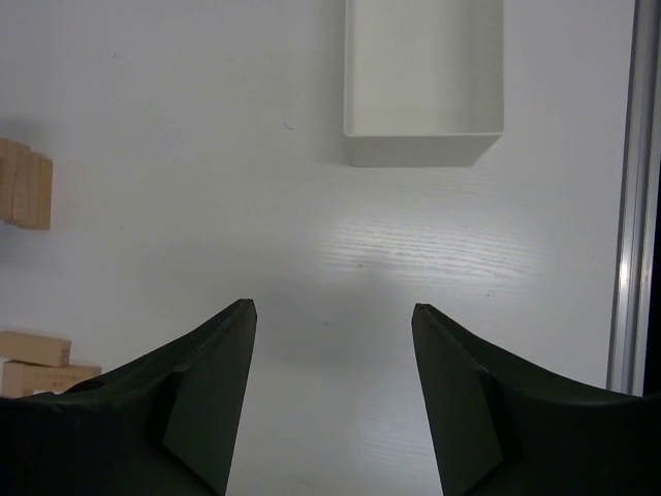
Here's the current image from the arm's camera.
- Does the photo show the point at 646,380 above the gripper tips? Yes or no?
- No.
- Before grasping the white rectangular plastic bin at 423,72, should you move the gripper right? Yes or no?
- yes
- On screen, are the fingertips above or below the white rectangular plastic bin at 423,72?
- The fingertips appear below the white rectangular plastic bin at 423,72 in the photo.
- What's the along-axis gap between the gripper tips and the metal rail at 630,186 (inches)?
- Roughly 8.4 in.
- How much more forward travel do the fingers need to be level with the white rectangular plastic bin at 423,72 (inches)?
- 12.3 in ahead.
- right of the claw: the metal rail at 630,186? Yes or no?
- yes
